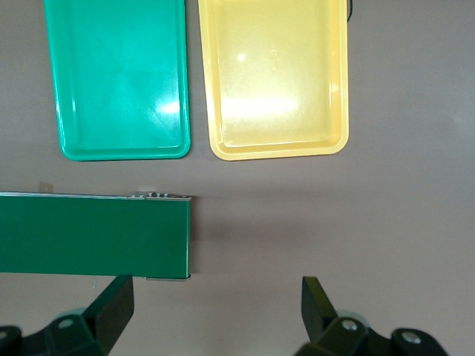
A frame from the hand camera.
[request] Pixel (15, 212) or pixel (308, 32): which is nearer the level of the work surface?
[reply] pixel (308, 32)
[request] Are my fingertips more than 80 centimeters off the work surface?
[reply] No.
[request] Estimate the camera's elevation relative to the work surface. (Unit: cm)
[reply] 57.6
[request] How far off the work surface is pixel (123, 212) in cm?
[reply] 6.7
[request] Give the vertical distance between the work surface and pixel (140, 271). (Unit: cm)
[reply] 6.8
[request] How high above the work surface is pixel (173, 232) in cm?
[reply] 6.4
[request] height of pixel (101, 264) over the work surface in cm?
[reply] 6.9
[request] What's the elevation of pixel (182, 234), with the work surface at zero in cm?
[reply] 6.2
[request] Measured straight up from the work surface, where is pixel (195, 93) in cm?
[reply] 0.0
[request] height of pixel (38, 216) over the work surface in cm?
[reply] 6.8
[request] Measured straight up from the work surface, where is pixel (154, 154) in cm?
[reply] 1.9
